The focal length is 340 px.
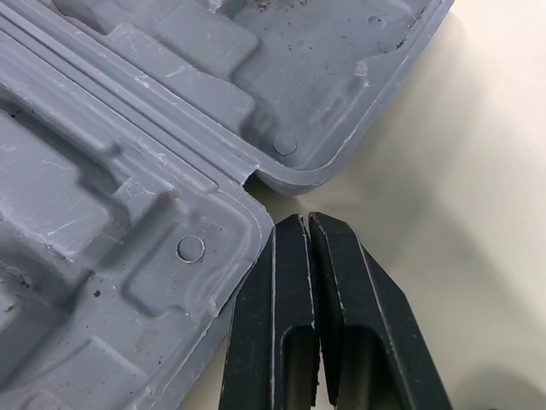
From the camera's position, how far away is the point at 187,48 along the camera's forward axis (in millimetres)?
114

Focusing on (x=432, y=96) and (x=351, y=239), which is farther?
(x=432, y=96)

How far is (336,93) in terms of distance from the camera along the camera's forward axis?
0.12 m

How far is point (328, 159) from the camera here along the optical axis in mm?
101

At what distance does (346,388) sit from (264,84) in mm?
97

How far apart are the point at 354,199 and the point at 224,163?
45 mm

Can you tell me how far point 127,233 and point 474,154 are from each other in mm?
123

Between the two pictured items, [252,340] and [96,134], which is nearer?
[252,340]

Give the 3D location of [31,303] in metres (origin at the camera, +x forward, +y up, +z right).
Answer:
(0.080, -0.024, -0.058)

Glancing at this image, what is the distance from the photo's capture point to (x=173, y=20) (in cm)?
11.8

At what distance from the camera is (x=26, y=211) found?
8.3 centimetres

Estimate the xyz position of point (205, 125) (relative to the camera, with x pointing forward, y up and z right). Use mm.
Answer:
(102, 24, -21)

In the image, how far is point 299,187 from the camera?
97 millimetres

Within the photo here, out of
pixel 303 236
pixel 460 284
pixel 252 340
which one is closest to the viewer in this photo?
pixel 252 340

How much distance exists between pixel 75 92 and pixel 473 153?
137mm

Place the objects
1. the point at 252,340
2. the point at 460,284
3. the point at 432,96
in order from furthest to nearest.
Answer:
1. the point at 432,96
2. the point at 460,284
3. the point at 252,340

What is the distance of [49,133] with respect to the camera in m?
0.10

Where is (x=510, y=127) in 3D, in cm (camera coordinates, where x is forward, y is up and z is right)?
(13.2, 3.1, 9.4)

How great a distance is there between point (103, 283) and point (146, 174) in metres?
0.03

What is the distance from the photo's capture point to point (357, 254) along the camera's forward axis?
0.07 m

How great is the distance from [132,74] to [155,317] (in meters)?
0.07

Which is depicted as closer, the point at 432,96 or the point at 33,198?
the point at 33,198

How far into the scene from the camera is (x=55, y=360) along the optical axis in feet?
0.27
